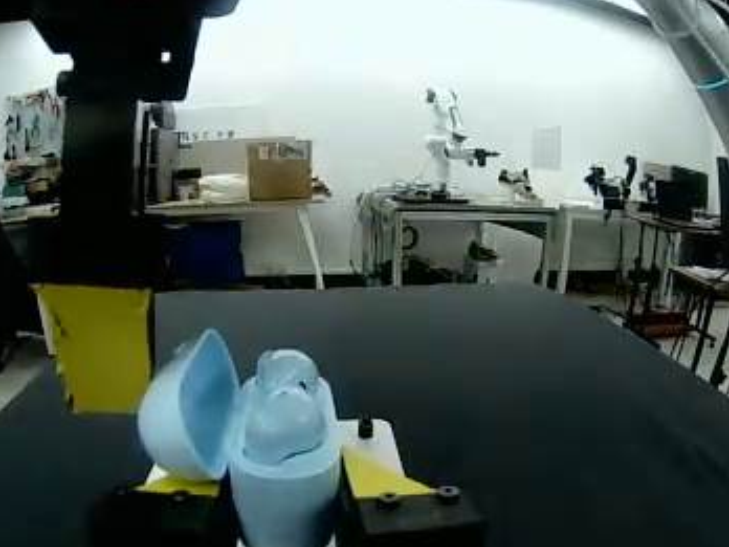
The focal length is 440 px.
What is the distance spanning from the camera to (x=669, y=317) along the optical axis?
2.58 m

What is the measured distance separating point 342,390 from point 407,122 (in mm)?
2869

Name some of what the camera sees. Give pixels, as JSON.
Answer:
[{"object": "light blue earbud case", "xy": [279, 445]}]

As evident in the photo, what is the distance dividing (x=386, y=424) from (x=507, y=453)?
0.09 metres

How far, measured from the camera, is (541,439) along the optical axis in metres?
0.30

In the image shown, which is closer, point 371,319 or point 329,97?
point 371,319

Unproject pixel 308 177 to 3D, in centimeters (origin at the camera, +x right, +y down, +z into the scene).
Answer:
(-30.1, -53.8, 241.3)

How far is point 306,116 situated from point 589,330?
2.71m

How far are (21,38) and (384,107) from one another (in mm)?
3040

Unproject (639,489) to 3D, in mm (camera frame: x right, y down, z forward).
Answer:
(197, 143, 235)

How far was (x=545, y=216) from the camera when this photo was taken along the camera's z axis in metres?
2.37

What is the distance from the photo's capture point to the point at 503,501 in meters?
0.24

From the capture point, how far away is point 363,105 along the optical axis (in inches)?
115.08

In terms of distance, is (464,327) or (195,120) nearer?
(464,327)

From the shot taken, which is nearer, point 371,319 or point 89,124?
point 89,124

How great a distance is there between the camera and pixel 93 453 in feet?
0.83

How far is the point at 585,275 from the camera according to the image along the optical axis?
3.48m

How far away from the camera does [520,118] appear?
10.048 feet
